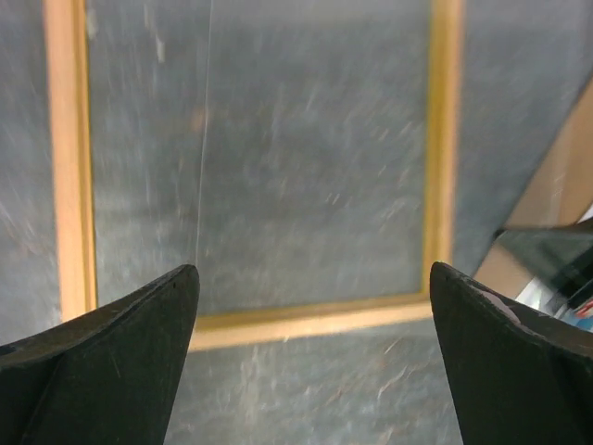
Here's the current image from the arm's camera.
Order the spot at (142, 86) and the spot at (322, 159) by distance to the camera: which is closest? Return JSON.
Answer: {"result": "spot at (142, 86)"}
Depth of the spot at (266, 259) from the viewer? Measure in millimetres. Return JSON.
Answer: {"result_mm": 349}
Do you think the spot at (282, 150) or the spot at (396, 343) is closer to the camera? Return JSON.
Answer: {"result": "spot at (282, 150)"}
